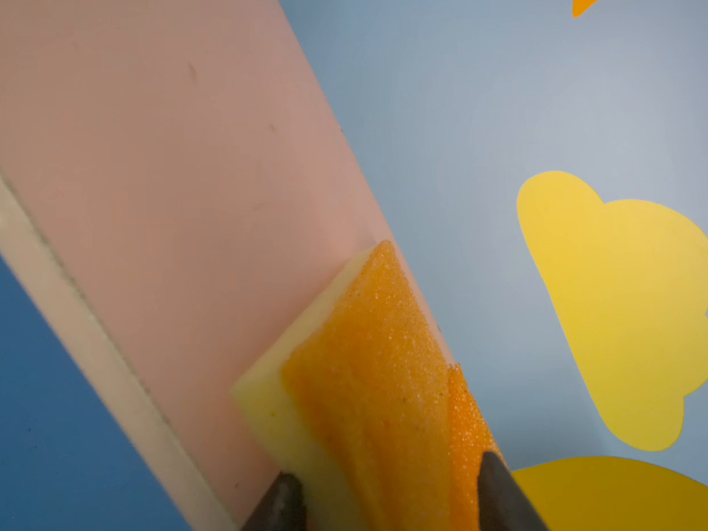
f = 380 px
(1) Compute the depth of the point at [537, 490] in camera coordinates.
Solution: I'd estimate 27.6 centimetres.
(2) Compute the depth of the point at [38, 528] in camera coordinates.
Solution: I'd estimate 26.9 centimetres.
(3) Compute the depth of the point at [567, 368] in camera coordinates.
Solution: I'd estimate 34.5 centimetres.
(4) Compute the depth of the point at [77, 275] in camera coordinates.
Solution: I'd estimate 7.9 centimetres.
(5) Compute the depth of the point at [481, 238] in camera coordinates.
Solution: I'd estimate 36.5 centimetres.
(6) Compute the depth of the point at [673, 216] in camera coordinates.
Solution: I'd estimate 29.6 centimetres.
